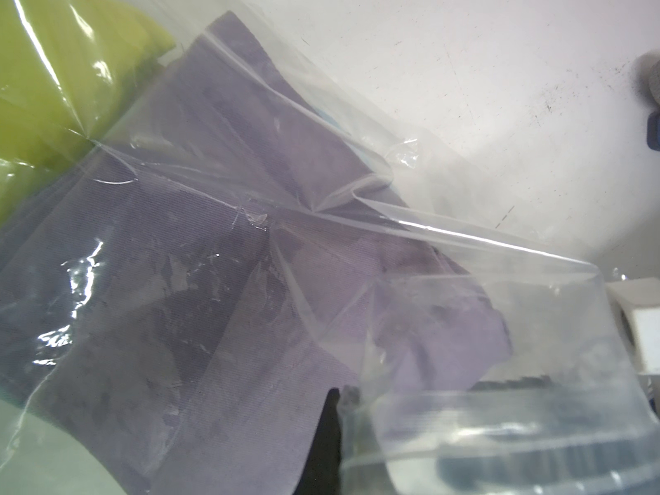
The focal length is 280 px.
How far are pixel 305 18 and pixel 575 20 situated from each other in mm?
298

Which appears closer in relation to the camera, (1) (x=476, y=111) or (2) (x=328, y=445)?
(2) (x=328, y=445)

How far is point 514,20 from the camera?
287 millimetres

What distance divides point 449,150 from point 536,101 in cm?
11.3

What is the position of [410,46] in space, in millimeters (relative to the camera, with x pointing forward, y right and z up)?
(281, 85, 196)

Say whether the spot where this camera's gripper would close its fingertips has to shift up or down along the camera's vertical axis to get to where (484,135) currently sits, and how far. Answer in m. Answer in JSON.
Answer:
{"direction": "up", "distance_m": 0.157}

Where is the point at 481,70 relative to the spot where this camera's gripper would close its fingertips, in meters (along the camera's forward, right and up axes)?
(0.184, 0.154, 0.224)

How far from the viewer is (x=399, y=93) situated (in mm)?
275

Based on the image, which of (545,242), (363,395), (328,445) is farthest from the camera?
(545,242)

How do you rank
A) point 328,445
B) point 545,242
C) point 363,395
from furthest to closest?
point 545,242 → point 363,395 → point 328,445

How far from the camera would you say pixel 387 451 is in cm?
12.0

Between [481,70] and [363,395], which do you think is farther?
[481,70]

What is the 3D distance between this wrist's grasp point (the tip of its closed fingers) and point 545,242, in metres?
0.27

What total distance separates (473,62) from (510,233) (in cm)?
17.3

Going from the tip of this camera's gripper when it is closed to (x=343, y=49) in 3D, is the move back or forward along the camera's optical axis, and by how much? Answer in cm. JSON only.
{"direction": "forward", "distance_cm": 18.3}

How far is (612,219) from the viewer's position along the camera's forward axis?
267mm

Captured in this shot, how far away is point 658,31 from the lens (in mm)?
289

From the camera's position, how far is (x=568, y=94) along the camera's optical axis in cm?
27.9

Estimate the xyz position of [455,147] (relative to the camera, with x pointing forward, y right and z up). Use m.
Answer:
(0.271, 0.127, 0.095)

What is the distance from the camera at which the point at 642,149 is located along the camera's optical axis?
275mm

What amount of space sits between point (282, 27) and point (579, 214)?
0.35 metres

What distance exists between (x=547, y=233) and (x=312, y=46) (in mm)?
293

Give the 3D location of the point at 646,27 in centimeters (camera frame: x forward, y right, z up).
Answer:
(29.0, 36.0, 23.5)

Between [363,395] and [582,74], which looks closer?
[363,395]

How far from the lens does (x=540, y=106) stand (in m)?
0.28

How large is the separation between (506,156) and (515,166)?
0.01m

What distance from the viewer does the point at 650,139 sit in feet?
0.90
